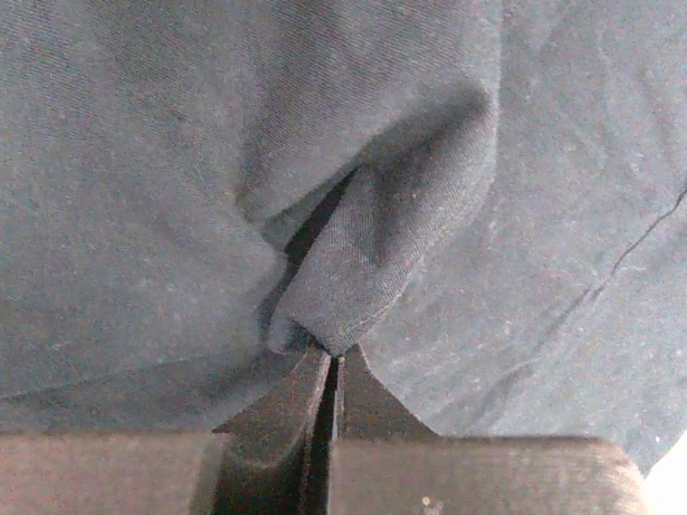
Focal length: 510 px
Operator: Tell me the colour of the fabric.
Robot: The fabric is dark grey with a slightly bluish tint.
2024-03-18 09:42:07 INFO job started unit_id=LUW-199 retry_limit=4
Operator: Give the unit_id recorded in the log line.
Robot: The unit_id is LUW-199.
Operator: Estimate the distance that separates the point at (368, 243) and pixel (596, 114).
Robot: Approximately 10 cm.
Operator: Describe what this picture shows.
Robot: A gripper with two pointed jaws is pinching a fold of wrinkled fabric that fills most of the view.
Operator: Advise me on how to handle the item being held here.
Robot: Keep a firm pinch on the fold and lift the fabric slowly so it doesn't slip or snag.
